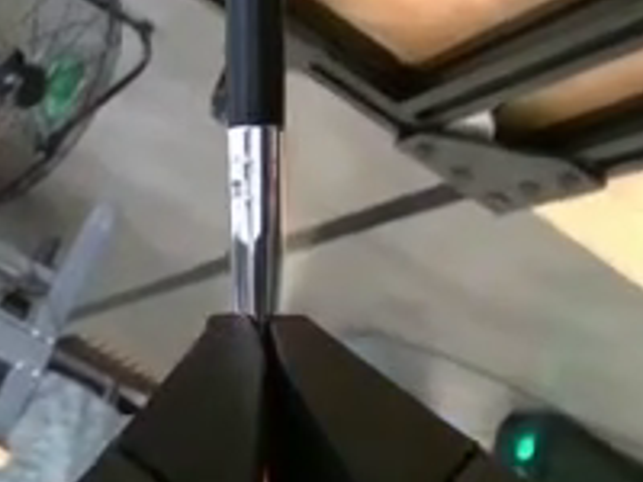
range to the spot at 236,329 (m): 0.10
relative depth the spot at 371,345 wrt the spot at 638,319 (m): 0.81
range the spot at 303,139 to the spot at 236,329 (m): 2.23
more distant: the spot at 342,393 or the spot at 303,139: spot at 303,139
nearer of the spot at 120,319 and the spot at 567,252: spot at 567,252
